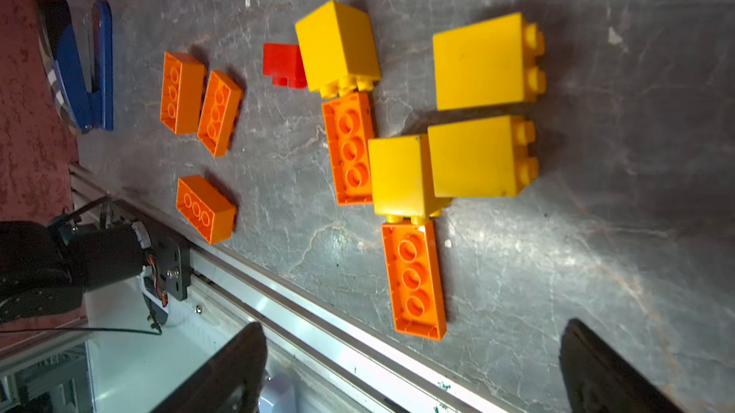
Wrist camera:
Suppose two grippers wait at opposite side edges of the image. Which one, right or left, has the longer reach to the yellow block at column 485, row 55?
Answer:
Left.
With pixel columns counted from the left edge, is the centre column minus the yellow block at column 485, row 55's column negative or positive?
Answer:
Negative.
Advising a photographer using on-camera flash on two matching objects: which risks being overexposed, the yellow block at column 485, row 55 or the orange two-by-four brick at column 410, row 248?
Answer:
The yellow block.
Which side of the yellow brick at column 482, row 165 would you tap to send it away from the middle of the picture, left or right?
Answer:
Left.
